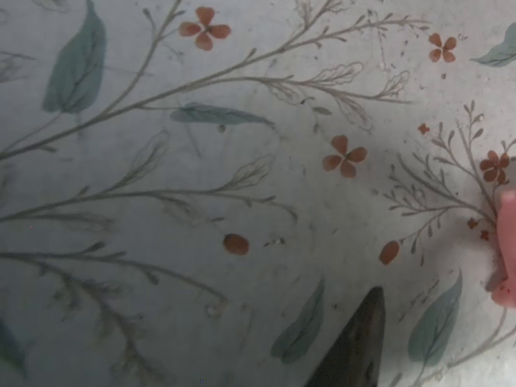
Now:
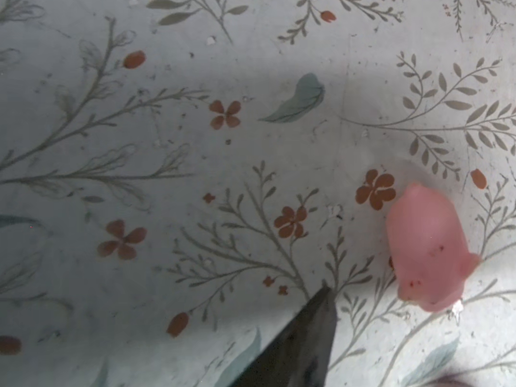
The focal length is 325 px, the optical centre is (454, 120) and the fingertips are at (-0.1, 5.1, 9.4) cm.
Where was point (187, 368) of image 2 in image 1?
[394, 299]
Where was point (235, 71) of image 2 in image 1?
[453, 8]
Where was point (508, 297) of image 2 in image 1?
out of view
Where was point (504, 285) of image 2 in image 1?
out of view
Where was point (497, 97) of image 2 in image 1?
out of view
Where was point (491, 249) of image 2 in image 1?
out of view
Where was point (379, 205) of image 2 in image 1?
out of view
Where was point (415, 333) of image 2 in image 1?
out of view
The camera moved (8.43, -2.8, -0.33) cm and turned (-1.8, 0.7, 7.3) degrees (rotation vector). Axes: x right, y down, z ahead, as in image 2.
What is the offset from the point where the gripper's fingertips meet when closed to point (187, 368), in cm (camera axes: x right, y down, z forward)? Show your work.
In image 1: (394, 299)
Lens distortion: small
Corrected for the turn = (394, 299) rotated by (1.8, -0.7, -7.3) degrees = (413, 293)
Shift in x = 413 - 187 = 226 px
Pixels from centre = 413 - 454 = -41 px
Depth = (focal length * move right - pixels from centre * move ahead) / shift = (325 * 8.43 - (-41) * (-0.33)) / 226 = (2739.75 - 13.53) / 226 = 2726.22 / 226 = 12.1 cm
Right of the camera: about -10.0 cm
Down from the camera: about 8.7 cm
From the fingertips = (right, down, depth) - fingertips = (-10.0, 8.7, 12.1) - (-0.1, 5.1, 9.4) = (-9.9, 3.6, 2.7) cm
Would the fingertips close on that exact spot? no
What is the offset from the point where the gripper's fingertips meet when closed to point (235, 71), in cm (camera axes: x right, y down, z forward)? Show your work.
In image 1: (453, 8)
Lens distortion: small
Corrected for the turn = (453, 8) rotated by (1.8, -0.7, -7.3) degrees = (434, -2)
Shift in x = 434 - 235 = 199 px
Pixels from centre = 434 - 454 = -20 px
Depth = (focal length * move right - pixels from centre * move ahead) / shift = (325 * 8.43 - (-20) * (-0.33)) / 199 = (2739.75 - 6.6) / 199 = 2733.15 / 199 = 13.7 cm
Right of the camera: about -9.3 cm
Down from the camera: about -1.9 cm
From the fingertips = (right, down, depth) - fingertips = (-9.3, -1.9, 13.7) - (-0.1, 5.1, 9.4) = (-9.2, -7.0, 4.3) cm
Would the fingertips close on that exact spot? no
